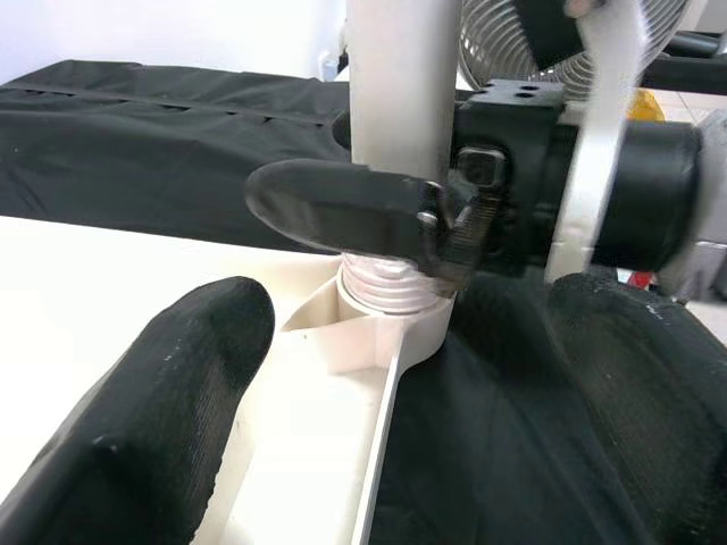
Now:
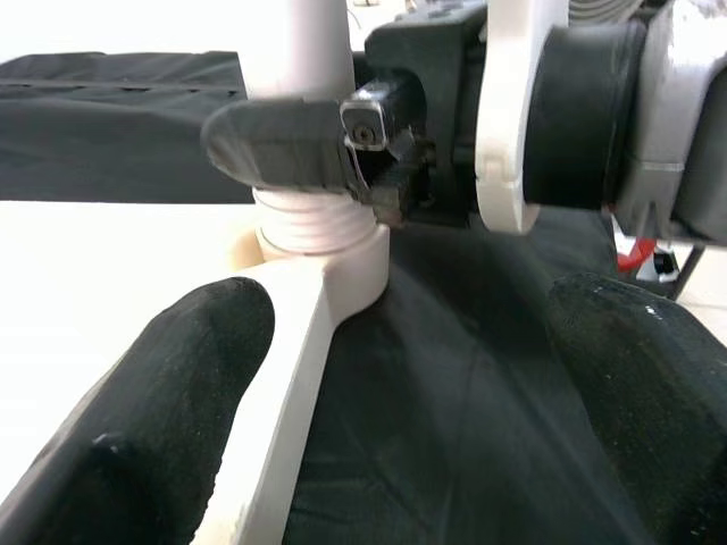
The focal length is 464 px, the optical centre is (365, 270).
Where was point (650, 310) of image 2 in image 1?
on the gripper
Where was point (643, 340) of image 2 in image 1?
on the gripper
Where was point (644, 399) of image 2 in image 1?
on the gripper
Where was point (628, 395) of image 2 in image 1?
on the gripper
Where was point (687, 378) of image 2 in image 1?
on the gripper
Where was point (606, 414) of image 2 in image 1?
on the gripper
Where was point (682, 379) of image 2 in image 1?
on the gripper
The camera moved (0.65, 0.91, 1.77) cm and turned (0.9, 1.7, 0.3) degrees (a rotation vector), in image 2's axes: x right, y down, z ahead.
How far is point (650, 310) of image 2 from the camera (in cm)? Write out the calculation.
Match in image 1: it moves with the camera, so can't triangulate
Depth ≈ 7.3 cm
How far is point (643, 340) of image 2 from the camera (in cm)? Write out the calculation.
Match in image 1: it moves with the camera, so can't triangulate
Depth ≈ 7.0 cm
